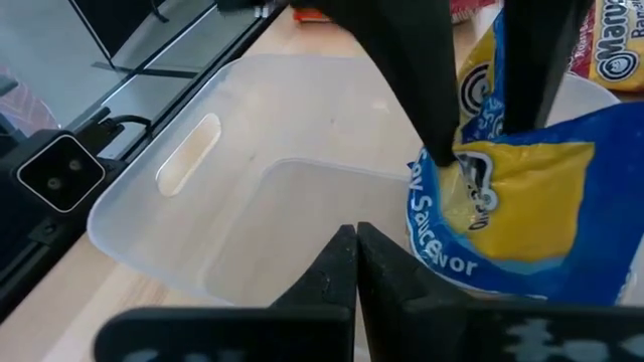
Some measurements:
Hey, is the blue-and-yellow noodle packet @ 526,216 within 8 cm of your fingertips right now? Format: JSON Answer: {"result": true}
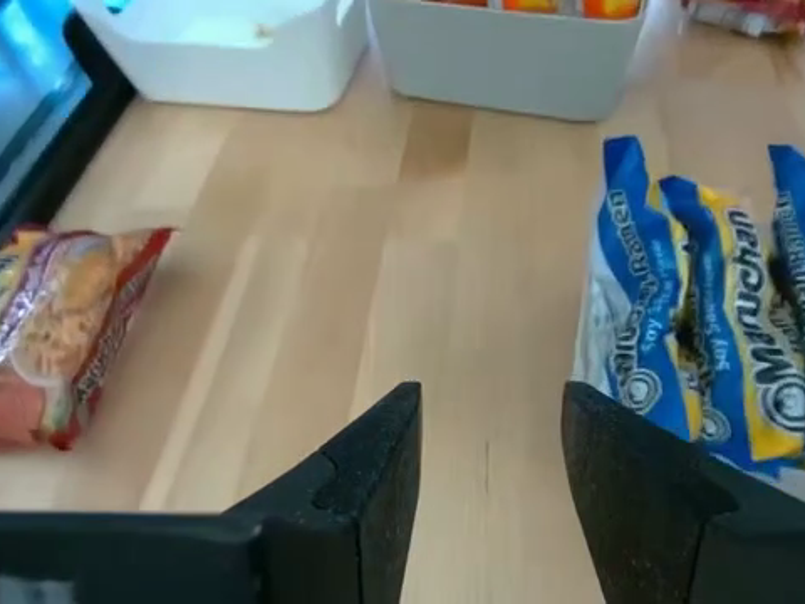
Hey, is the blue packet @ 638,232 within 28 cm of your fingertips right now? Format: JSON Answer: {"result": true}
